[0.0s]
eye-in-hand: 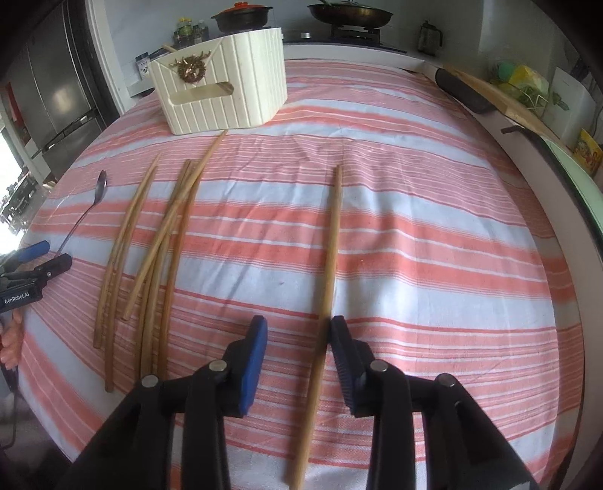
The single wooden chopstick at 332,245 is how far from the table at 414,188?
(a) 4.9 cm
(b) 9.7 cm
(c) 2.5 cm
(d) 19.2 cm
b
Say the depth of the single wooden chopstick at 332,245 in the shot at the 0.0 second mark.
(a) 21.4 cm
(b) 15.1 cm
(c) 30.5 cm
b
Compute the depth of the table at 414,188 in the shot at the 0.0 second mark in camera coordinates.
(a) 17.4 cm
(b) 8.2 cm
a
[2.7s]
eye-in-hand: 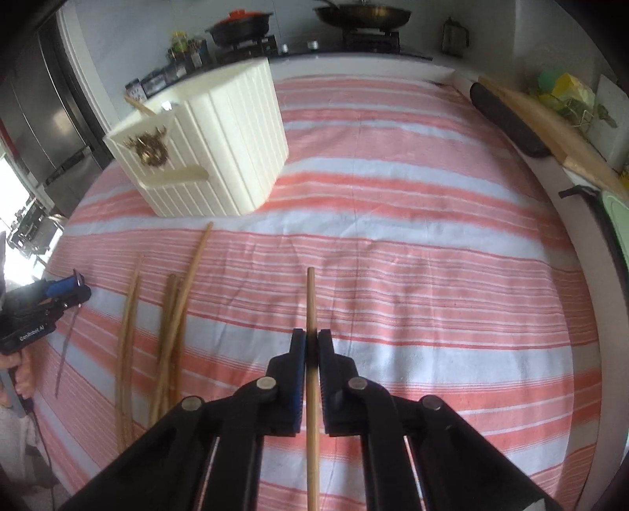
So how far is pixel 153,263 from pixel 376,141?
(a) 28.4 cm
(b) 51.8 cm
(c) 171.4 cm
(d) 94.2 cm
a
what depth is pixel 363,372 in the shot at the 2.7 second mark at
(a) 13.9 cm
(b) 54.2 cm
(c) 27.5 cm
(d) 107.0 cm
a
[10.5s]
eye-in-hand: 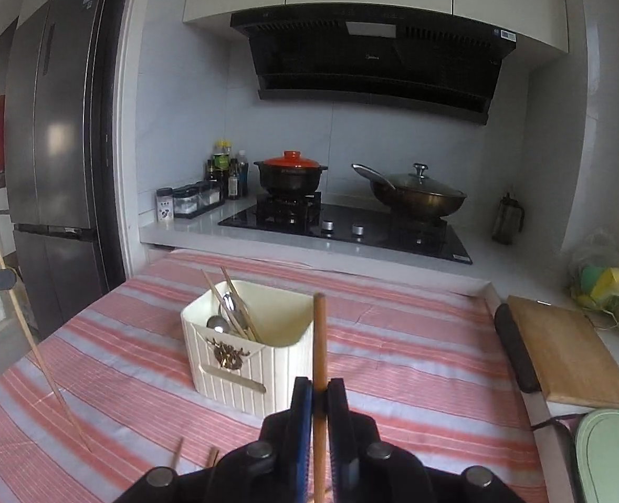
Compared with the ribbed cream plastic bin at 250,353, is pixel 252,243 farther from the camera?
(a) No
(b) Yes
b
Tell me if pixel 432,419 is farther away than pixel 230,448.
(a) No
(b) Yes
b
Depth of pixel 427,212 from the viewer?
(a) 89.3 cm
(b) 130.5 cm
a
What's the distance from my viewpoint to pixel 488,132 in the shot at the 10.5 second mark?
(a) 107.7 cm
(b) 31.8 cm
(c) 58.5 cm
a
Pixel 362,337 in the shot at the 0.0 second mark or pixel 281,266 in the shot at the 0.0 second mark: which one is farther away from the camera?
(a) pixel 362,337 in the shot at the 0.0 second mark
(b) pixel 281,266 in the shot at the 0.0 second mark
b
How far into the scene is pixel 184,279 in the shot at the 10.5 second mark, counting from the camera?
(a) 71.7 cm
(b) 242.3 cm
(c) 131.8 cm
a
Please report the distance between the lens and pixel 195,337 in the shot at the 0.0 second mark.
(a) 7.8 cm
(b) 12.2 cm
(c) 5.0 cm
b
